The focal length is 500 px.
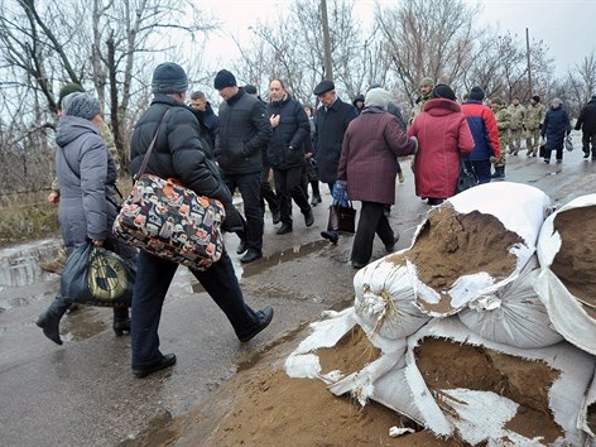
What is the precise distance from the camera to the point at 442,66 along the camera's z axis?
24.5 meters

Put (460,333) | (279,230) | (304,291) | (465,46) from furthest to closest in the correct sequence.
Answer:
(465,46) → (279,230) → (304,291) → (460,333)

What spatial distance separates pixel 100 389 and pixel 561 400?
103 inches

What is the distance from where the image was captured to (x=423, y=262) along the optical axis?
7.13 feet

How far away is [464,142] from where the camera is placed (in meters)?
4.76

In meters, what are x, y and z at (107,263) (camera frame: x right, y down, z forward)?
(-1.31, 0.28, 3.39)

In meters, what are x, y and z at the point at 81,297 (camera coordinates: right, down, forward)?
(-1.45, 0.50, 3.28)

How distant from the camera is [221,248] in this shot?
10.2 feet

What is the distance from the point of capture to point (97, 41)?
1289 cm

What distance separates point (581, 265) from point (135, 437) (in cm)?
226

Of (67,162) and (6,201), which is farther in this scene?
(6,201)

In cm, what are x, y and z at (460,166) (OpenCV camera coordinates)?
(158, -56, 495)

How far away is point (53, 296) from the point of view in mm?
5328

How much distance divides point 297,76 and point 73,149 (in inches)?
805

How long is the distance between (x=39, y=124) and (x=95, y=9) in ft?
11.1

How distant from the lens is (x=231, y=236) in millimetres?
7345

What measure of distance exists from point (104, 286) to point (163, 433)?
45.6 inches

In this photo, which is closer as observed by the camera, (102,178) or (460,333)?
(460,333)

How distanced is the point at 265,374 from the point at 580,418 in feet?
5.28

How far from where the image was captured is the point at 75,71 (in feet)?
42.9

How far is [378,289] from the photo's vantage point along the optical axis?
2151 millimetres

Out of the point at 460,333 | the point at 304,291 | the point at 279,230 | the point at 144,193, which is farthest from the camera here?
the point at 279,230

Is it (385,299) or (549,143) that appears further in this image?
(549,143)
